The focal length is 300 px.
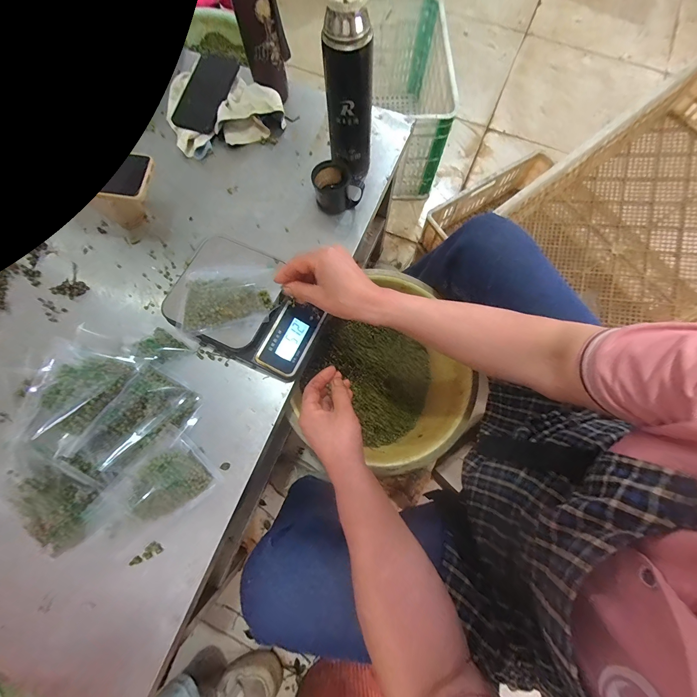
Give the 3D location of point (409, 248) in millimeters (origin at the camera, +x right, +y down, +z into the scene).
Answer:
(213, -345, 1044)

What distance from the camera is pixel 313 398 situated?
369 mm

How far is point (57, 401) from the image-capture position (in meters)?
0.345

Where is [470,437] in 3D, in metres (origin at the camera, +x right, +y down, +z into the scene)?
(0.329, 0.241, 0.814)

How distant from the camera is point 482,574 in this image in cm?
35.1

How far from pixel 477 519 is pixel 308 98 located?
0.788 m

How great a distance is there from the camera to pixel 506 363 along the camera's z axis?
1.100 ft

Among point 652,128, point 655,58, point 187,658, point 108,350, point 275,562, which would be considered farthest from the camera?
point 655,58

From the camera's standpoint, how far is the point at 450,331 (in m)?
0.340

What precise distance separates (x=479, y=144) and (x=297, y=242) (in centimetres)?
111.7

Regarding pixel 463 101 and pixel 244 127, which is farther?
pixel 463 101

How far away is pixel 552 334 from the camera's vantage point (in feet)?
1.022

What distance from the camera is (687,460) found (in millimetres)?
205

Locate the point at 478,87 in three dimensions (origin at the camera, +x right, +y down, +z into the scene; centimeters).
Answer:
(52.5, -105.6, 121.9)

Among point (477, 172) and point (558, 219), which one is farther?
point (477, 172)

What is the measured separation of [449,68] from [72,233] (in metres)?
1.062

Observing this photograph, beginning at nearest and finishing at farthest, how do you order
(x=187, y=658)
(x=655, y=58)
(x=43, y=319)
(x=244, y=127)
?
(x=43, y=319) < (x=244, y=127) < (x=187, y=658) < (x=655, y=58)

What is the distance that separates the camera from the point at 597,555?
0.642 feet

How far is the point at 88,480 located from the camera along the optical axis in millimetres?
384

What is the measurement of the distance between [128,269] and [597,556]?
67.4 centimetres

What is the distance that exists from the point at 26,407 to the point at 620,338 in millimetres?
645

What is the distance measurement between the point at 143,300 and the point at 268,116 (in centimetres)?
41.3

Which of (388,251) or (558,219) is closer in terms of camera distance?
(558,219)
